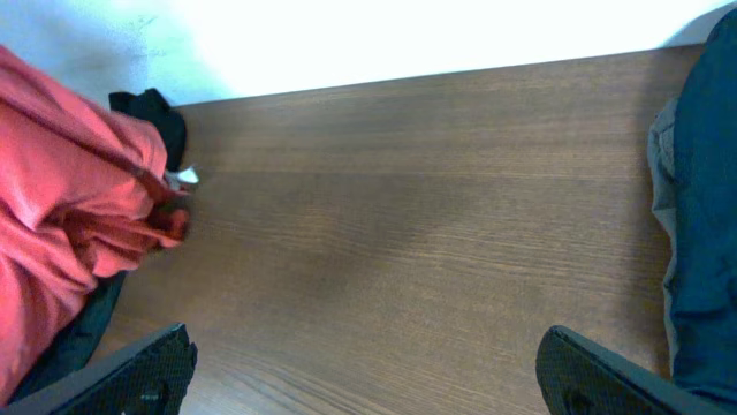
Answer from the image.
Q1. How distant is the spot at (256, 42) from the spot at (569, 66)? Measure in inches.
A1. about 15.8 inches

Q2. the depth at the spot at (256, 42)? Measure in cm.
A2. about 52.1 centimetres

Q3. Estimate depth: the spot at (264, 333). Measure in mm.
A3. about 426 millimetres

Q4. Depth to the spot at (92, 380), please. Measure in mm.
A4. about 63 millimetres

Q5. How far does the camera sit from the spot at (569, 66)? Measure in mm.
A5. about 403 millimetres

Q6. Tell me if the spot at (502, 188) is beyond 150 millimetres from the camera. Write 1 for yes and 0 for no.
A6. 1

